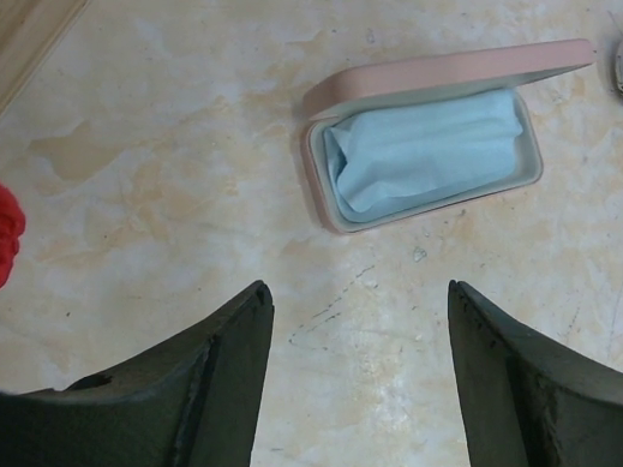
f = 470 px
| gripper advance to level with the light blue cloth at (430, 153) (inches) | 6.1 |
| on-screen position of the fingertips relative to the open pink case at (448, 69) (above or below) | below |
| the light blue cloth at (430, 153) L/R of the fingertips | right |
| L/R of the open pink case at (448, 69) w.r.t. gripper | right |
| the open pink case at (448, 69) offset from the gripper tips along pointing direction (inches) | 4.8 |
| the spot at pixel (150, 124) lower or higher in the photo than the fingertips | higher |
